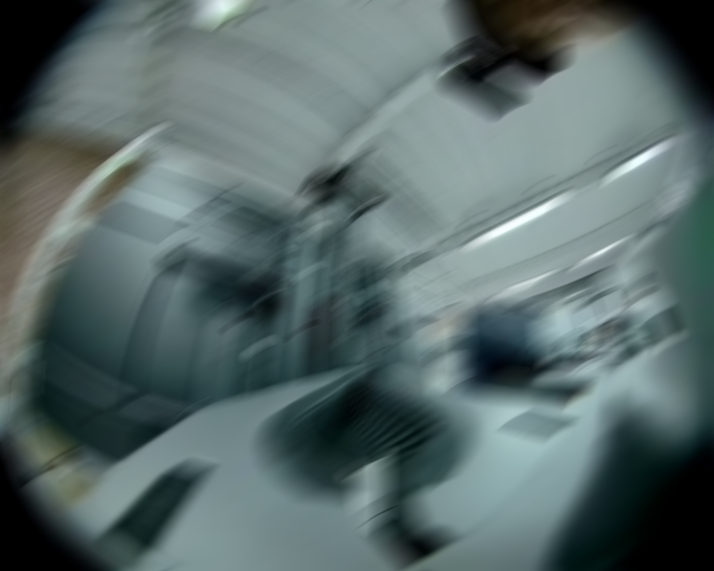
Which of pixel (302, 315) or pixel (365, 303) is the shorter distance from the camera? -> pixel (302, 315)
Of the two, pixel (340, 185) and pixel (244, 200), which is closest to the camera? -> pixel (244, 200)
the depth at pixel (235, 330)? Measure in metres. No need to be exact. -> 0.24
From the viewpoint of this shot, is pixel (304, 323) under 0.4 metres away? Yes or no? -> yes
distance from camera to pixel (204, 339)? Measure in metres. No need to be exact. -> 0.22
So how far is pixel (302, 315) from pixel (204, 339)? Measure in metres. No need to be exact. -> 0.19
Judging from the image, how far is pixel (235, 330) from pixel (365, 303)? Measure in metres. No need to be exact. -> 0.27
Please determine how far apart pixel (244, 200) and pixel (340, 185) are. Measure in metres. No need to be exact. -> 0.32
